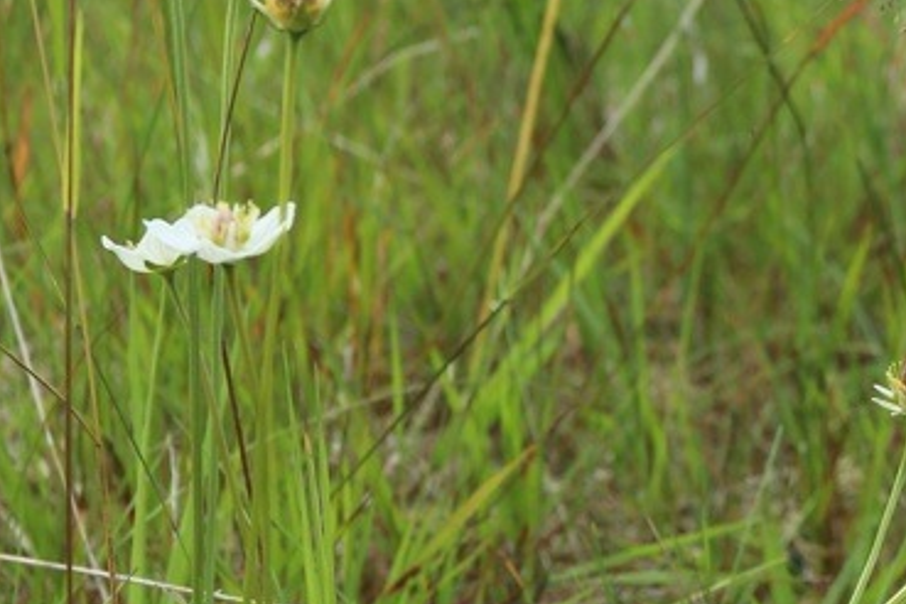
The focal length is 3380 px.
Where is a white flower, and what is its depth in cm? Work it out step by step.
Pixel: (205, 234)
Edges: (104, 249), (293, 214)
Apparent size = sqrt((293 - 104)^2 + (249 - 214)^2) = 192 px
Actual size: about 2.8 cm
Depth = focal length * actual size / apparent size = 3380 * 2.8 / 192 = 49.3 cm
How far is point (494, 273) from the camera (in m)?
0.772
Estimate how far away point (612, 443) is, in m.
0.762
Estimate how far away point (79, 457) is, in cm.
68.8
